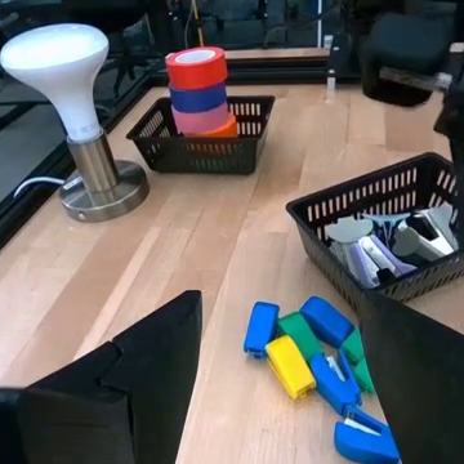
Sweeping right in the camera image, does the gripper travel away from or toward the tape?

away from

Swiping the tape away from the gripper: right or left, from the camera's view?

left

